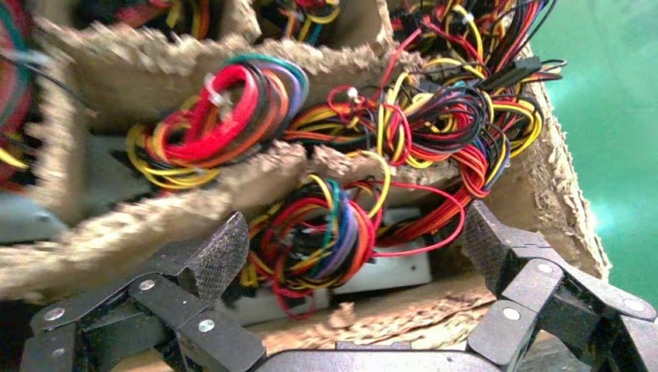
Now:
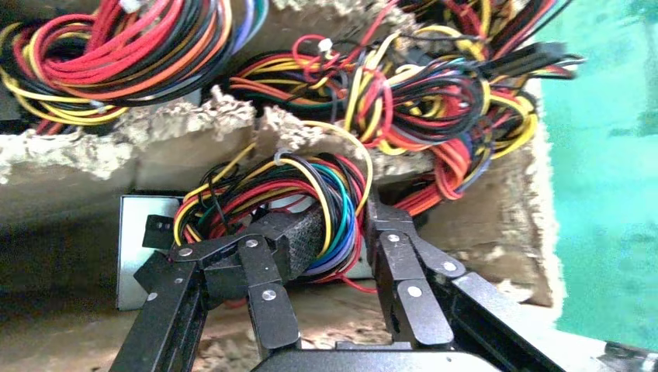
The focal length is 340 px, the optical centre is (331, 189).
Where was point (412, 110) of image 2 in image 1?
[431, 129]
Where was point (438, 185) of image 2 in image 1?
[466, 187]
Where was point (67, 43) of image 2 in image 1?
[177, 131]
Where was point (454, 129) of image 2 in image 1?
[465, 138]
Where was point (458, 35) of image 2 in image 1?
[458, 63]
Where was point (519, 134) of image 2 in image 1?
[531, 131]
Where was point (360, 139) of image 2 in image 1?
[391, 159]
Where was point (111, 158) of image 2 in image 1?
[218, 204]
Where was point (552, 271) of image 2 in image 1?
[592, 245]
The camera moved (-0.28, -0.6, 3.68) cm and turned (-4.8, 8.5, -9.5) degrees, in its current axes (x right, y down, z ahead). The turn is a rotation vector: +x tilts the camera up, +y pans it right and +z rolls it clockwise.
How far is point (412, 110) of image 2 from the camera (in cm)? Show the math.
Match in image 1: (431, 129)
Lens distortion: small
Without the rotation = (431, 129) rotated by (4.8, -8.5, 9.5) degrees = (390, 115)
Disparity in x = 390 - 412 = -22 px
Pixels from centre = 390 - 331 = 59 px
Depth = (focal length · move right - pixels from centre · move ahead) / disparity = (340 · (-0.28) - 59 · 3.68) / (-22) = (-95.2 - 217.12) / (-22) = -312.32 / (-22) = 14.2 cm
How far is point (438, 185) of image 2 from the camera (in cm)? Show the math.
Match in image 1: (466, 187)
Lens distortion: small
Without the rotation = (466, 187) rotated by (4.8, -8.5, 9.5) degrees = (412, 177)
Disparity in x = 412 - 438 = -26 px
Pixels from centre = 412 - 331 = 81 px
Depth = (focal length · move right - pixels from centre · move ahead) / disparity = (340 · (-0.28) - 81 · 3.68) / (-26) = (-95.2 - 298.08) / (-26) = -393.28 / (-26) = 15.1 cm
